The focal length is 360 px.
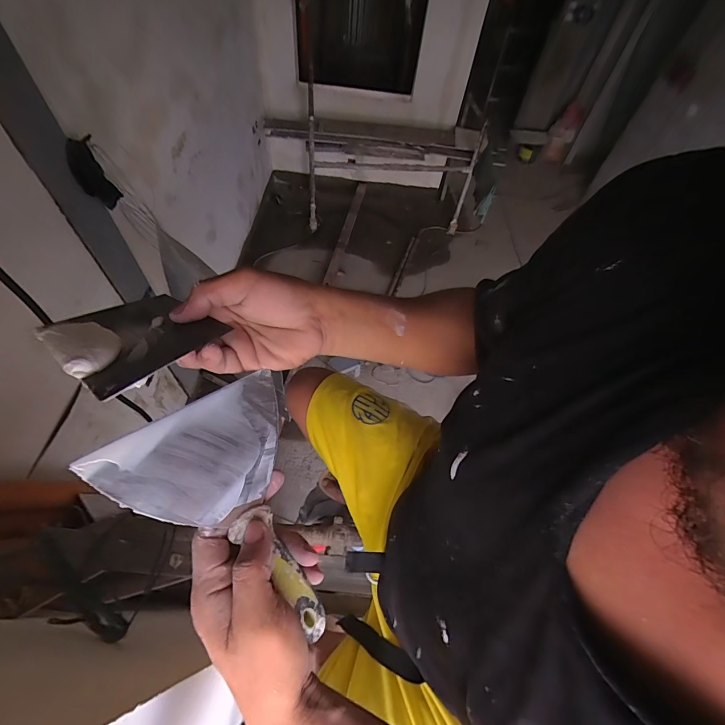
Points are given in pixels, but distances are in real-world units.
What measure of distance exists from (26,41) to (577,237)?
192.6 centimetres

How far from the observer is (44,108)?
4.401ft

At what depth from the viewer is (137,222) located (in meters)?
1.900

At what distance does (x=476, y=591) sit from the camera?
0.828 feet

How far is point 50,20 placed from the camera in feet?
4.325

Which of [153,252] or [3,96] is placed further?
[153,252]

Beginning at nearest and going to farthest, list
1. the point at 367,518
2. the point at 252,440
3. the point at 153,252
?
the point at 252,440 < the point at 367,518 < the point at 153,252

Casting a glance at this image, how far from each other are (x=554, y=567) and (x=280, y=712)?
0.189 m

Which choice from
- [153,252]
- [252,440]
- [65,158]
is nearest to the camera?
[252,440]

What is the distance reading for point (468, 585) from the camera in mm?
268

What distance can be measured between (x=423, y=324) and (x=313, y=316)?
0.116 m

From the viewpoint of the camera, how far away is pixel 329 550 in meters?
0.906

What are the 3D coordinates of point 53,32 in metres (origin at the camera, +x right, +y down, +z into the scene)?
(-1.133, -1.212, 1.336)

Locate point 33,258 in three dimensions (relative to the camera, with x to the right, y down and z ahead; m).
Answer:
(-1.334, -0.422, 1.476)

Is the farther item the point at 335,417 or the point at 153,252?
the point at 153,252

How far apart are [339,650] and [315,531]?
1.340 ft

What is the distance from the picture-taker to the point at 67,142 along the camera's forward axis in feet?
4.739

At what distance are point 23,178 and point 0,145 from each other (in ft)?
0.375

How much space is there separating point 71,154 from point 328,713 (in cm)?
201.3

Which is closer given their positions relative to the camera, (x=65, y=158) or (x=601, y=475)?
(x=601, y=475)

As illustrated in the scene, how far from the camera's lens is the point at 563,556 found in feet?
0.597

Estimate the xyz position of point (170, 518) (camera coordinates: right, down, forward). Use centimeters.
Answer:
(-13.0, 10.6, 24.7)

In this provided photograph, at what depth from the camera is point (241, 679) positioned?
22.2 cm
